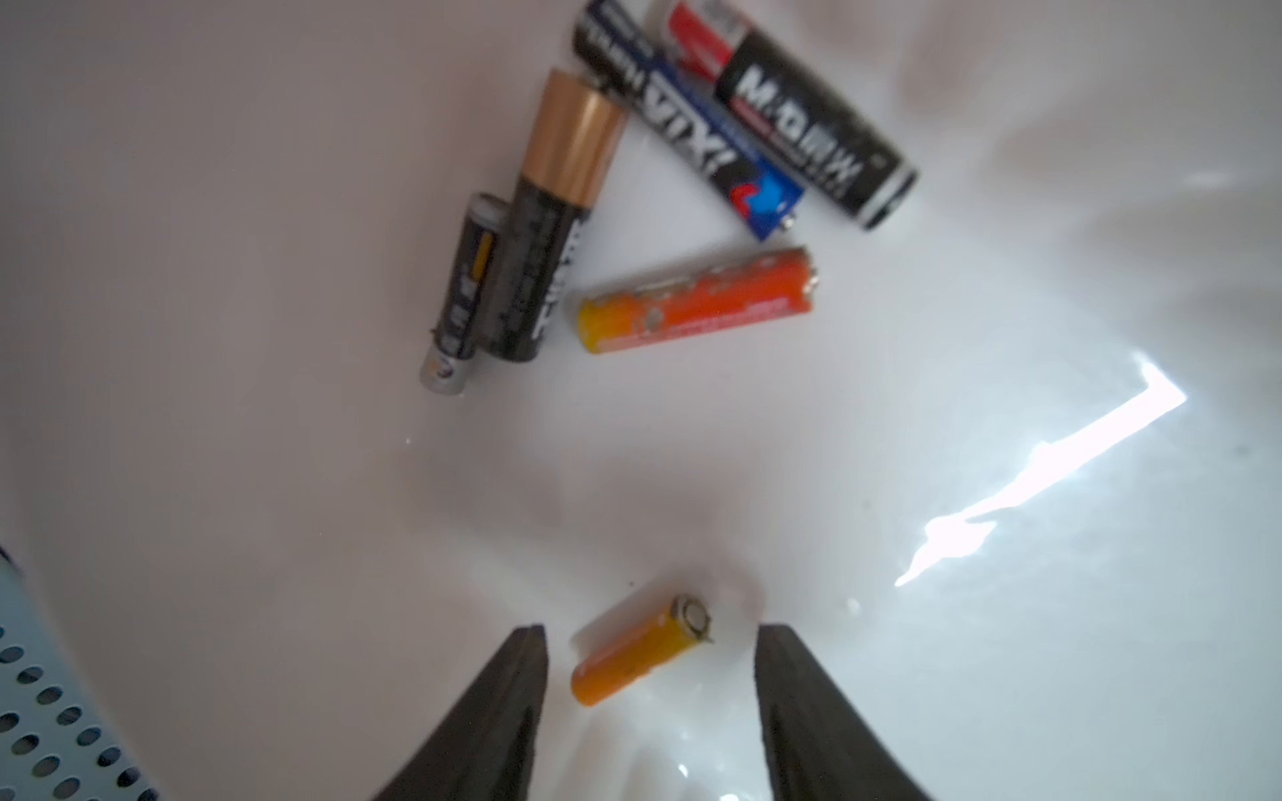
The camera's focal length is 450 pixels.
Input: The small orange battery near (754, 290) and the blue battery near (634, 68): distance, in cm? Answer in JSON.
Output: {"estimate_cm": 3.8}
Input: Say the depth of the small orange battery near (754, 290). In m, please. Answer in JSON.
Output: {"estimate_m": 0.075}
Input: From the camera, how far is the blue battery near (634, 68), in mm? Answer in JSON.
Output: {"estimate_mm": 72}
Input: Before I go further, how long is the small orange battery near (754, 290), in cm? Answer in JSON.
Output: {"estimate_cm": 4.4}
